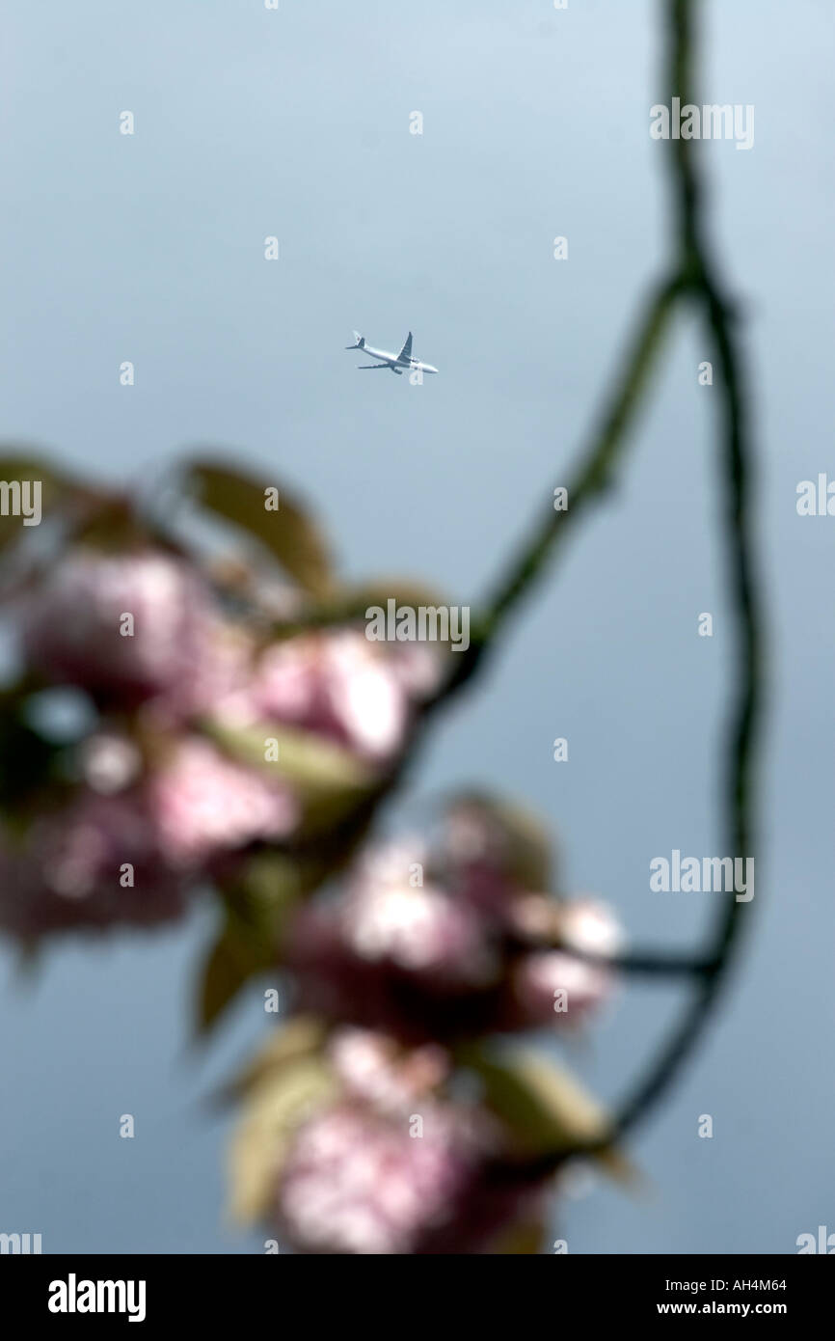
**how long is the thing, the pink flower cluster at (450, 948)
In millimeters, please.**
I'd say 98 mm.

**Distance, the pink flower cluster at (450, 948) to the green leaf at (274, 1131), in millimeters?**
Looks like 87 mm.

